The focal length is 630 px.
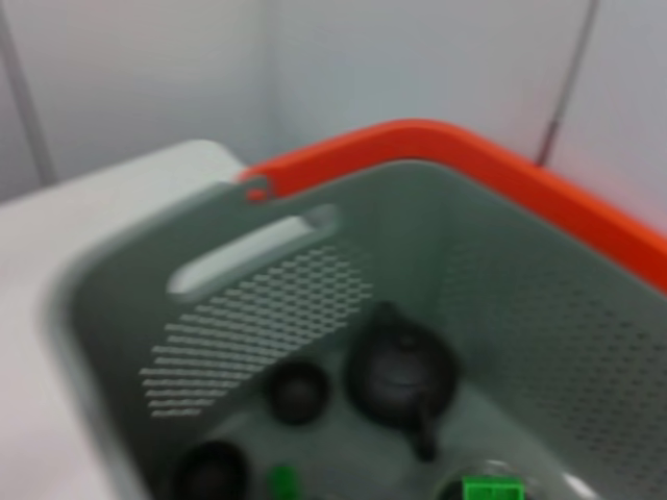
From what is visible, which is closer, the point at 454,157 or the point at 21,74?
the point at 454,157

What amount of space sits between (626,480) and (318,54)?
1.377ft

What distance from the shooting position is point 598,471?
0.397 m

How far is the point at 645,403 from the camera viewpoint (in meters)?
0.348

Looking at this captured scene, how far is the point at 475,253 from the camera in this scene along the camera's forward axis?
0.397 metres

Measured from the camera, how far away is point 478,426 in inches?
17.54

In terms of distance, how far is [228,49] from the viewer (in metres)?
0.709

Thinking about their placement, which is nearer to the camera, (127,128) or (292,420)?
(292,420)

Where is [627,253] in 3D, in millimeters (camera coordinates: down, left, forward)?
(0, -145, 321)

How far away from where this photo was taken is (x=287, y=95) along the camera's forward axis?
651 millimetres

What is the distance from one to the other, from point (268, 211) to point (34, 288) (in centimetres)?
27.6

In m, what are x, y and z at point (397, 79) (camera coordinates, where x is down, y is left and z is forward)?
(-0.135, -0.045, 0.488)

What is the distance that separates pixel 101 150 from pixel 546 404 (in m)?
0.547

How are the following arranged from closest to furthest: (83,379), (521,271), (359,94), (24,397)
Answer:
(83,379) → (521,271) → (24,397) → (359,94)

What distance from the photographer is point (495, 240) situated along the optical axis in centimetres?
38.0

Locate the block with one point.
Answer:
(490, 488)

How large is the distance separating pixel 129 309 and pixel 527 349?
9.47 inches

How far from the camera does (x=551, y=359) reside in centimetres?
38.8
